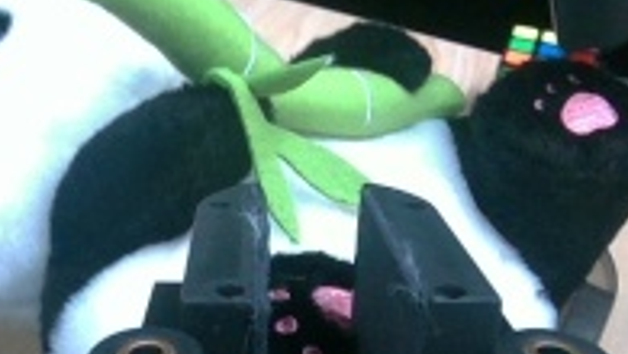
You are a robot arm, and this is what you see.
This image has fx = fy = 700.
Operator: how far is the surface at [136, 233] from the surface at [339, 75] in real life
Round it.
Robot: Around 0.07 m.
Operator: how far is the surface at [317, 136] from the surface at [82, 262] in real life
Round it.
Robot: Around 0.07 m.
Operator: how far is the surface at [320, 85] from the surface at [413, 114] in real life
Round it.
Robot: Around 0.03 m.
